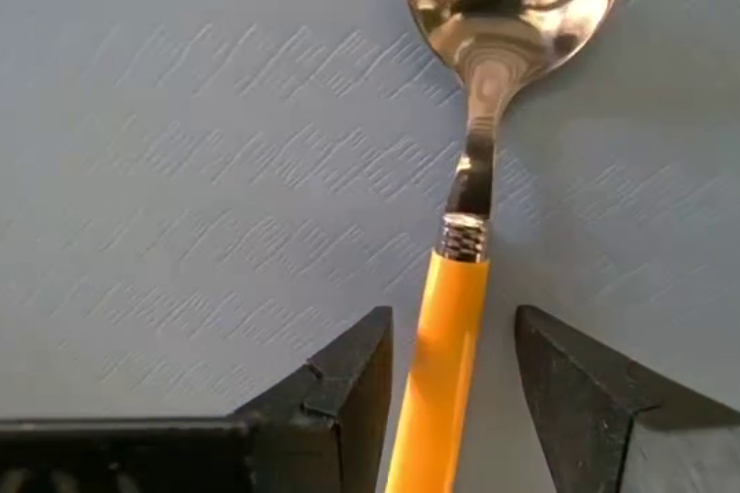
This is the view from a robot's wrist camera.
What's the move from fingertips to the spoon, per gripper axis (centimetres)?
=> 0.7 to the right, then 6.3 up, then 0.0 forward
The gripper tips — how far from the handle (centimetres)? Just the number.
=> 1.5
